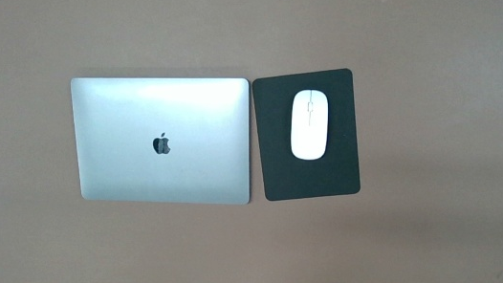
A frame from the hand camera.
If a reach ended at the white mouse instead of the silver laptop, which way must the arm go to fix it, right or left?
left
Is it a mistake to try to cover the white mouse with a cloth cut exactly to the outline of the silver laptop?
no
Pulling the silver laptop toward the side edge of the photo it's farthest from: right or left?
right
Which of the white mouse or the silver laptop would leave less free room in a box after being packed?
the silver laptop
